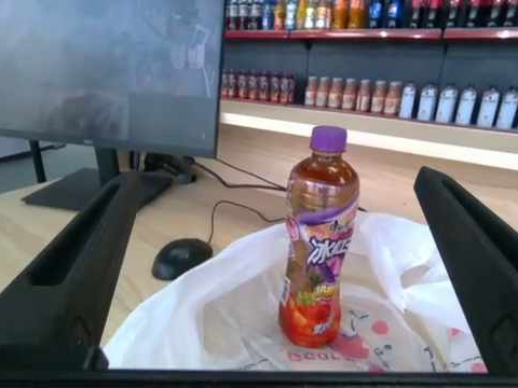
For the bottle near (323, 193), the width is 0.05 m.
The estimated depth of the white shopping bag from the camera is 0.37 m.
